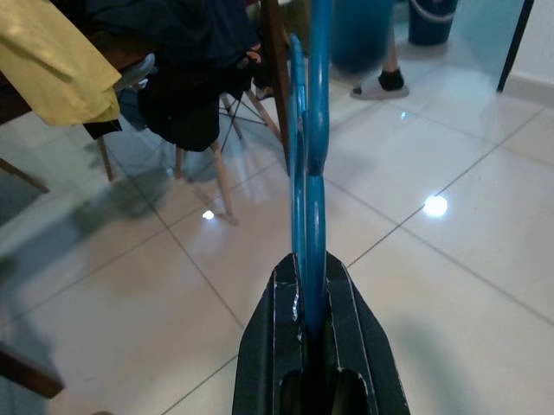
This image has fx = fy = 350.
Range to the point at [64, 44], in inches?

19.9

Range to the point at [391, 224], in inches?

39.6

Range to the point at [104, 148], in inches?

51.5

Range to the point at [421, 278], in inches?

34.5

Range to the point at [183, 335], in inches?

33.8

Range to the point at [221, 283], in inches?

37.3

